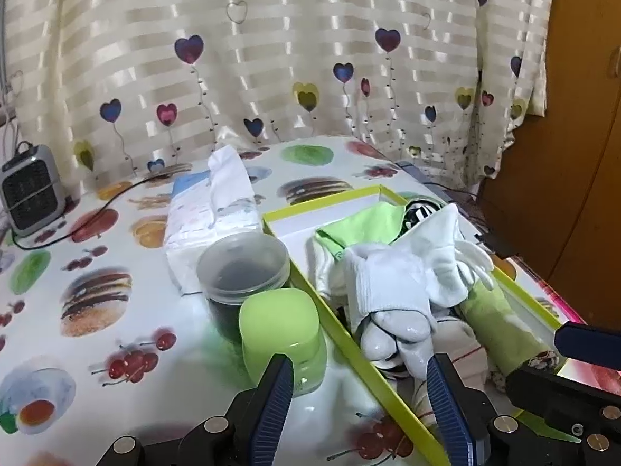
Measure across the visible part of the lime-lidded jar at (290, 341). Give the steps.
True size ≈ 4.6 cm
Edge pixels: (243, 349), (323, 336)
Size in pixels = sqrt((323 - 243)^2 + (349 - 336)^2) = 81 px
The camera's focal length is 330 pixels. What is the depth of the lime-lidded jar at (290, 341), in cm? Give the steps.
Distance = focal length * true size / size in pixels = 330 * 4.6 / 81 = 18.7 cm
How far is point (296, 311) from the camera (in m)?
0.19
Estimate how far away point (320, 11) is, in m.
0.51
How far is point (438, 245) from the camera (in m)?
0.22
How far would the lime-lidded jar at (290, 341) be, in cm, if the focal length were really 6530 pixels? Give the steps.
Distance = focal length * true size / size in pixels = 6530 * 4.6 / 81 = 370.8 cm
